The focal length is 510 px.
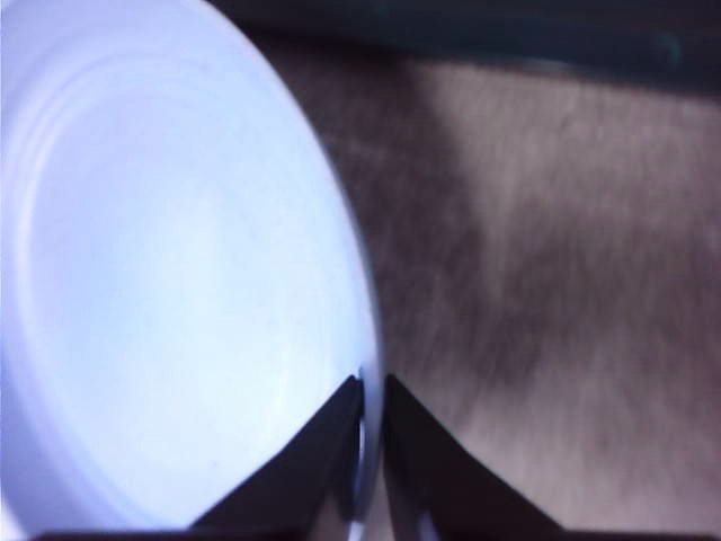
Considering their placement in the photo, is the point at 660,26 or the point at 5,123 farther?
the point at 5,123

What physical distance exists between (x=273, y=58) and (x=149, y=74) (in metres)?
0.04

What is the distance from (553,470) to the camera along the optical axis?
0.396 ft

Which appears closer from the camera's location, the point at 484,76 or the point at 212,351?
the point at 484,76

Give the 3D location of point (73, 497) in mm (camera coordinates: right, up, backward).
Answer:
(-103, -80, -178)

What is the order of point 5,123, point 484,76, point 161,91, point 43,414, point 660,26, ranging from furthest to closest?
point 43,414 > point 5,123 > point 161,91 > point 484,76 > point 660,26

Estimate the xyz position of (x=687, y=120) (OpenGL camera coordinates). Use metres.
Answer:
(0.062, 0.029, -0.099)

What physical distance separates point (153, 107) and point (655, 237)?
0.434ft

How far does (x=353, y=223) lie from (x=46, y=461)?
15.0 centimetres

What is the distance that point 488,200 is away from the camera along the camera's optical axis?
119 mm

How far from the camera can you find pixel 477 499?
0.234 ft

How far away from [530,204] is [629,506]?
2.80 inches

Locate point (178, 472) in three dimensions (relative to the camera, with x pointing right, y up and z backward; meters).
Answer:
(-0.061, -0.065, -0.164)

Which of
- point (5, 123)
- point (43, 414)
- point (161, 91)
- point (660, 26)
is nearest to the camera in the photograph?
point (660, 26)

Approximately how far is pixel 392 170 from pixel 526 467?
0.261 ft

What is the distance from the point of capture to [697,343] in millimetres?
104

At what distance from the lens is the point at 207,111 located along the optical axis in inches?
5.38

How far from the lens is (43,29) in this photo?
14.8 cm

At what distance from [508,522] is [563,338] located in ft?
0.19

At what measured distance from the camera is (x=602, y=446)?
11.5 cm

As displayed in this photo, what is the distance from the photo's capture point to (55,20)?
145mm

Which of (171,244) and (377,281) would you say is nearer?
(377,281)

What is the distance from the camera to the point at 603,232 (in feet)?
0.36
